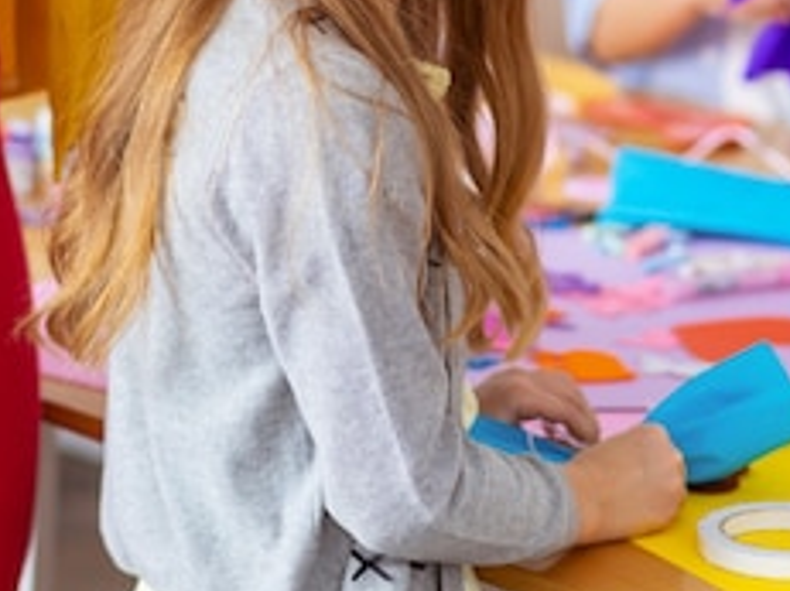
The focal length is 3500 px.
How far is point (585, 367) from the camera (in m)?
2.27
